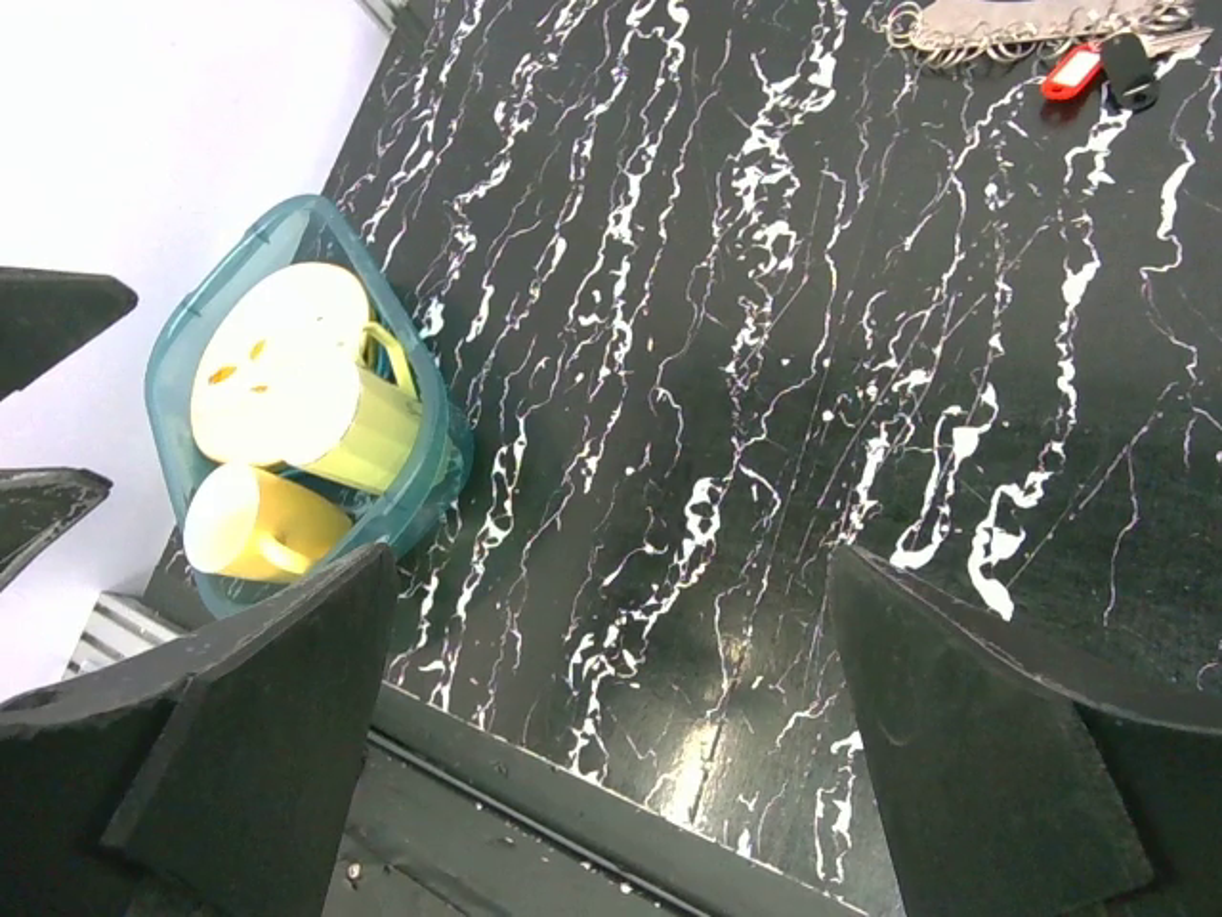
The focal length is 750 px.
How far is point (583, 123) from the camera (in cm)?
64.6
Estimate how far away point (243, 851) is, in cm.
8.9
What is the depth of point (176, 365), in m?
0.690
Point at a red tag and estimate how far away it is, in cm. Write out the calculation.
Location: (1079, 65)
Edge pixels: (1050, 98), (1098, 49)
Size in pixels = √((1098 − 1050)² + (98 − 49)²) = 69 px
Actual size ≈ 4.1 cm
Distance from the camera = focal length × actual size ÷ size in pixels = 750 × 4.1 ÷ 69 = 44.6 cm
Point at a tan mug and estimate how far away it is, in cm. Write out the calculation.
Location: (260, 526)
Edge pixels: (258, 579), (275, 475)
Size in pixels = √((275 − 258)² + (579 − 475)²) = 105 px
Actual size ≈ 7.5 cm
Distance from the camera = focal length × actual size ÷ size in pixels = 750 × 7.5 ÷ 105 = 53.6 cm
